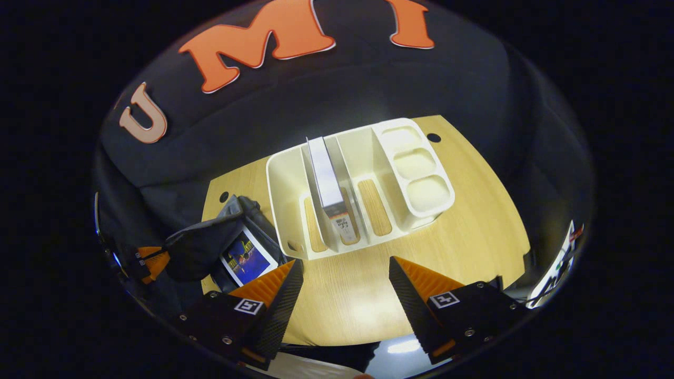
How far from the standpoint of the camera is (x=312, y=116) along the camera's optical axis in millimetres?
491

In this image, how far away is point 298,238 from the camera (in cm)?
39.7

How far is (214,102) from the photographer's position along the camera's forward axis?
1.017 ft

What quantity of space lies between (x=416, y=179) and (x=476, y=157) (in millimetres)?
390

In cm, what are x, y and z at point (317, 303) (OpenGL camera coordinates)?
(-5.2, -30.6, -33.0)

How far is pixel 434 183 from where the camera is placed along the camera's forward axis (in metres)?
0.29

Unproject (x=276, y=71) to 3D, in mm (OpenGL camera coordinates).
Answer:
(-157, 349, -294)

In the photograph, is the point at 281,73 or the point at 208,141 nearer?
the point at 281,73

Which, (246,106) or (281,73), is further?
(246,106)

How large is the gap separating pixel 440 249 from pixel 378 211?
198 mm

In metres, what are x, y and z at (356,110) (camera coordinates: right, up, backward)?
(0.061, 0.317, -0.503)

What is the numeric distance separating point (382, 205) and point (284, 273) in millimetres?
360

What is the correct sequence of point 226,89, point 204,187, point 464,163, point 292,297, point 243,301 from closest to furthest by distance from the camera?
1. point 243,301
2. point 292,297
3. point 226,89
4. point 464,163
5. point 204,187

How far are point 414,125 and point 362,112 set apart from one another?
262 millimetres

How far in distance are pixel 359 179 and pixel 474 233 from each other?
37.5cm

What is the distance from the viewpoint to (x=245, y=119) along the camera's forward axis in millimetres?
424

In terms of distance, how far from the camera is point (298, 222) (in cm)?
43.6

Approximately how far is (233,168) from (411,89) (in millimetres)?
789

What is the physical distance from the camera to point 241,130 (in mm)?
464

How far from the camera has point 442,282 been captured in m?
0.08

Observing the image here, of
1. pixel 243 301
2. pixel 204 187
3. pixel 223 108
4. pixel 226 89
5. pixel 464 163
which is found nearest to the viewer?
pixel 243 301

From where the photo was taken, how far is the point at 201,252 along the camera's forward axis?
292 millimetres

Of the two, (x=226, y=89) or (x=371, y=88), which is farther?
(x=371, y=88)
